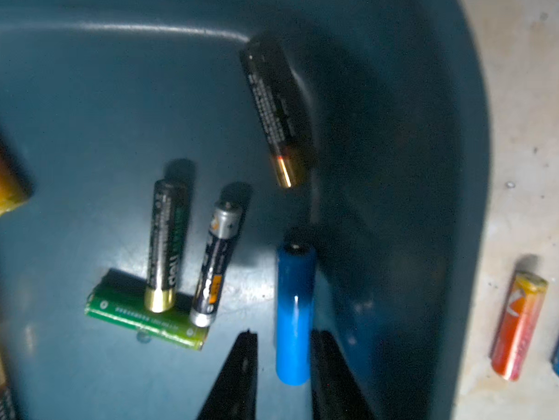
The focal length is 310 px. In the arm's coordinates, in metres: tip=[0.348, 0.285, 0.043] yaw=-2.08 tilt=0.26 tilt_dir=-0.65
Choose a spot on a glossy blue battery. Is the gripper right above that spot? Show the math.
Glossy blue battery: at (293, 309)
Where the gripper would land: (268, 298)
Error right in the picture: about 0.009 m
Error up in the picture: about 0.003 m
Picture right, in the arm's axes = (cos(yaw), sin(yaw)) = (cos(-2.08), sin(-2.08)) = (-0.487, -0.873)
Picture up, in the arm's axes = (-sin(yaw), cos(yaw)) = (0.873, -0.487)
Move = error right * picture right + error up * picture up = 0.009 * (-0.487, -0.873) + 0.003 * (0.873, -0.487) = (-0.002, -0.009) m
Goal = tip + move = (0.348, 0.285) + (-0.002, -0.009) = (0.346, 0.276) m
Distance to move = sqrt((-0.002)^2 + (-0.009)^2) = 0.009 m
Lined up (within 0.02 m)? 0.009 < 0.02, so yes
